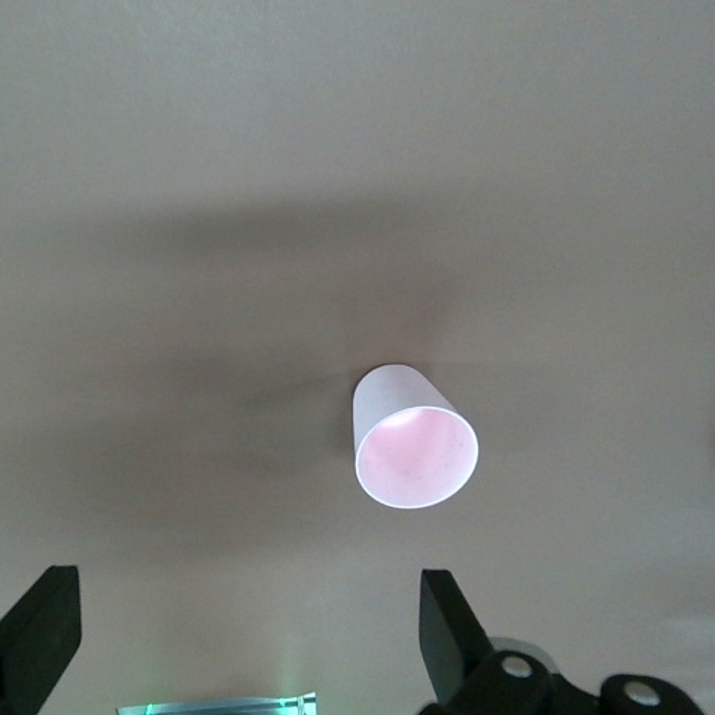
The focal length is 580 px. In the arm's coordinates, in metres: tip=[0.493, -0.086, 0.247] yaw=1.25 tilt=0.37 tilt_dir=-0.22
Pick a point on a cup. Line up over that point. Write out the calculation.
Cup: at (414, 446)
Where the gripper would land: (257, 293)
Offset right in the image ≈ 0.106 m
Offset up in the image ≈ -0.105 m
Image right, in the arm's axes = (cos(yaw), sin(yaw)) = (cos(1.25), sin(1.25)) = (0.315, 0.949)
Image up, in the arm's axes = (-sin(yaw), cos(yaw)) = (-0.949, 0.315)
Move = offset right · image right + offset up · image up = 0.106 · (0.315, 0.949) + (-0.105) · (-0.949, 0.315) = (0.133, 0.068) m
Goal = tip + move = (0.493, -0.086) + (0.133, 0.068) = (0.626, -0.018) m
Distance to move = √(0.133² + 0.068²) = 0.149 m
Already lined up (within 0.02 m)? 0.149 ≥ 0.02, so no
